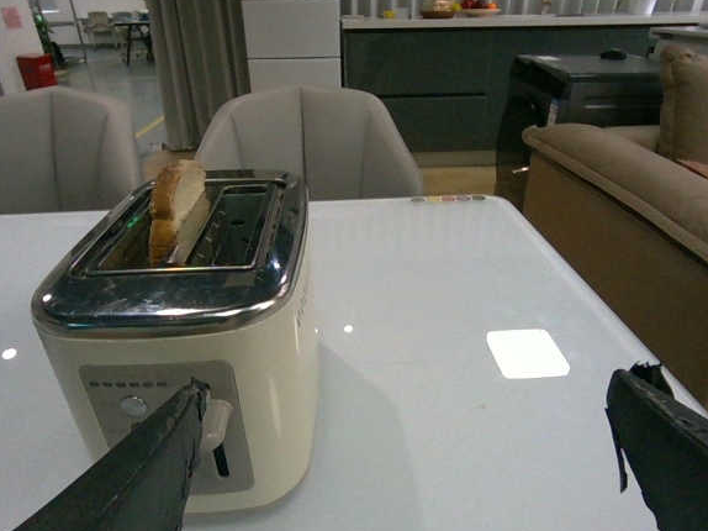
Pixel (686, 85) has a depth from the camera of 1502 millimeters.
The range offset of pixel (139, 193) beyond pixel (257, 524) is 52 millimeters.
Taking depth into account, pixel (257, 524) and pixel (337, 130) are 846 millimeters apart.
Pixel (185, 480) has a depth from the camera of 89 millimeters.
Pixel (359, 327) lies at roughly 557 millimeters from the camera.
